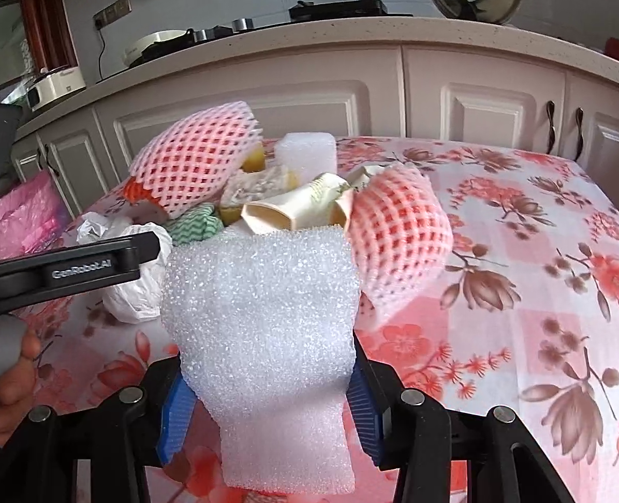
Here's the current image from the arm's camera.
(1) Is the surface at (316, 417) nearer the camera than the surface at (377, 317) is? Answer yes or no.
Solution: yes
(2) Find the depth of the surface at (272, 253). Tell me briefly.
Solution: That's 3.5 in.
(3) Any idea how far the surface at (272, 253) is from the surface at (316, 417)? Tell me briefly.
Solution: About 2.5 in.
